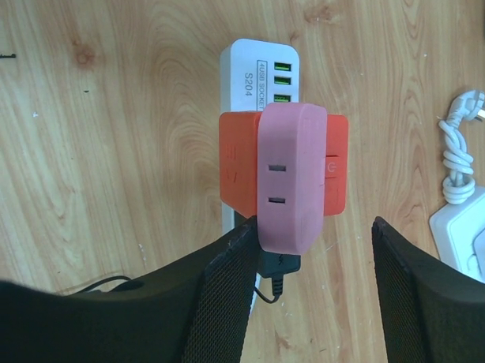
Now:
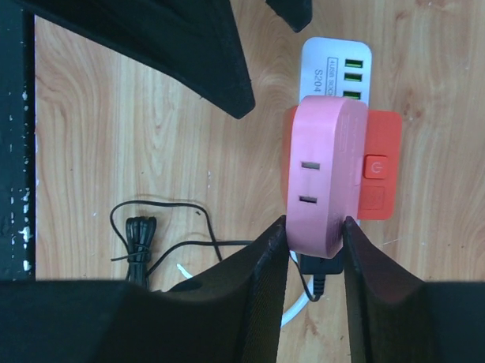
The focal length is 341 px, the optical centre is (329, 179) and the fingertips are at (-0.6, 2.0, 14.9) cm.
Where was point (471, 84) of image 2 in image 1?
[368, 88]
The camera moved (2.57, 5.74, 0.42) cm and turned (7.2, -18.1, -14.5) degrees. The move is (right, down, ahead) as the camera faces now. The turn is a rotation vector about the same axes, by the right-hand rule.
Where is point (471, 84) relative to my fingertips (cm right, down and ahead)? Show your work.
In image 1: (368, 88)
Lens distortion: small
Without the rotation = (368, 88) rotated by (-7.2, 18.1, 14.5) degrees = (500, 154)
Disparity in y = 154 - 84 = 70 px
Pixels from centre = 154 - 179 = -25 px
Depth = (focal length × move down - pixels from centre × move ahead) / disparity = (341 × 5.74 - (-25) × 0.42) / 70 = (1957.34 - (-10.5)) / 70 = 1967.84 / 70 = 28.1 cm
Right of the camera = (x - centre x) × depth / focal length = (471 - 329) × 28.1 / 341 = 11.7 cm
Down from the camera = (y - centre y) × depth / focal length = (84 - 179) × 28.1 / 341 = -7.8 cm
From the fingertips = (right, down, depth) - fingertips = (11.7, -7.8, 28.1) - (-0.6, 2.0, 14.9) = (12.3, -9.8, 13.2) cm
Between the fingers? no
